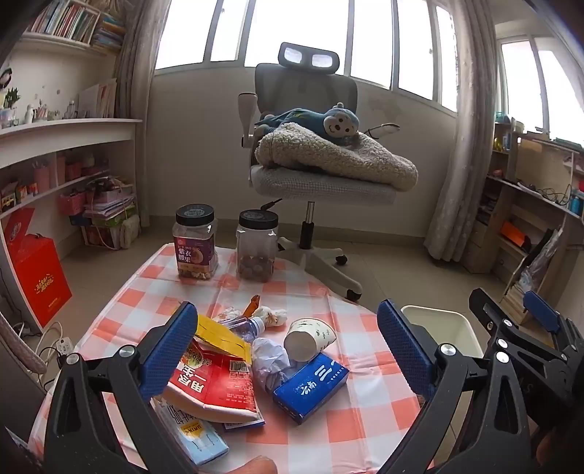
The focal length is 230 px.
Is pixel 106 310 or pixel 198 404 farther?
pixel 106 310

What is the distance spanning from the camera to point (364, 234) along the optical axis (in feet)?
4.874

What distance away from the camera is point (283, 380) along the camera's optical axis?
273 mm

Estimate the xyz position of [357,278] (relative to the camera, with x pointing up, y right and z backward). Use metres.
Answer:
(-0.187, 0.354, -1.092)

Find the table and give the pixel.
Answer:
[350, 426]

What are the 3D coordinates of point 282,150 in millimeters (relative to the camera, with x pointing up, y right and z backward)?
(245, -14, -574)

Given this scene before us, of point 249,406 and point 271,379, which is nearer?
point 249,406

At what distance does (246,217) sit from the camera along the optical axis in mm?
507

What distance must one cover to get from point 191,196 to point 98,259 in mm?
714

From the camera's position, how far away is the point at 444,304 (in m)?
0.918

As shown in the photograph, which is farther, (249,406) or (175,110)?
(175,110)

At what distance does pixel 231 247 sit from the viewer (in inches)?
49.19

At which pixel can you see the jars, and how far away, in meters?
(256, 248), 0.517 meters

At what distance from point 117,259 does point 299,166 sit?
3.551ft

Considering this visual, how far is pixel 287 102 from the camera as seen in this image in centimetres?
91.7

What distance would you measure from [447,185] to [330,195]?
1117 millimetres

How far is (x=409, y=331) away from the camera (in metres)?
0.081

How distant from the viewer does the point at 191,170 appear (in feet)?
4.125

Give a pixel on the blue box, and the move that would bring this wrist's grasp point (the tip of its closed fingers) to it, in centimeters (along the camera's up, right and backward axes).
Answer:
(310, 386), offset (-16.4, 3.2, -13.2)

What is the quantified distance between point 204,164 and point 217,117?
300mm
